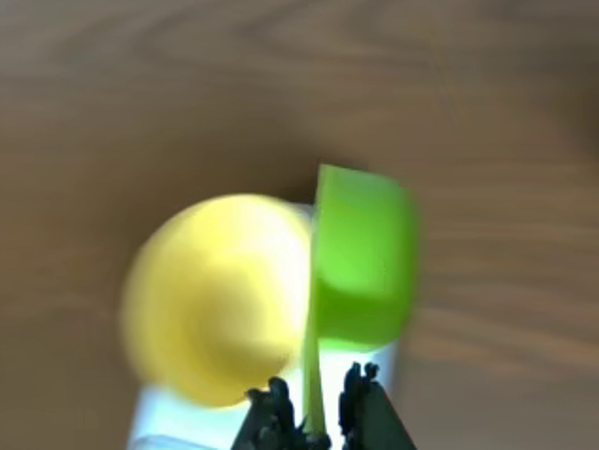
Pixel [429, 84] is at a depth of 424 millimeters.
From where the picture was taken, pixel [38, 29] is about 616 millimeters away.
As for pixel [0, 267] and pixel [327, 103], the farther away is pixel [0, 267].
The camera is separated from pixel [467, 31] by 426 millimeters.
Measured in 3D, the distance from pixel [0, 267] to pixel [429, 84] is 387 millimeters.
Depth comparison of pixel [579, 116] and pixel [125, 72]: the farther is pixel [125, 72].
